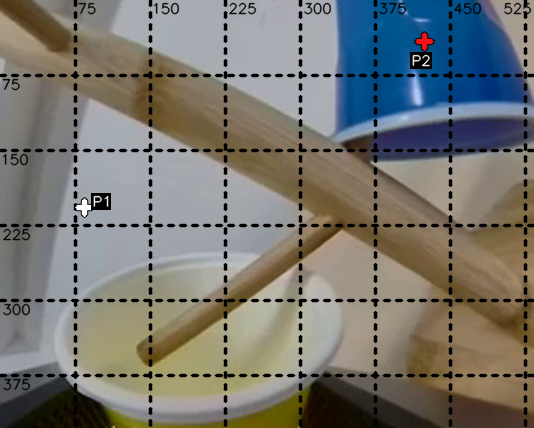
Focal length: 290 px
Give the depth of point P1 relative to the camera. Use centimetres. 74.5
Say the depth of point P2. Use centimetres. 6.8
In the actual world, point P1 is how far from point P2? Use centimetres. 88.3
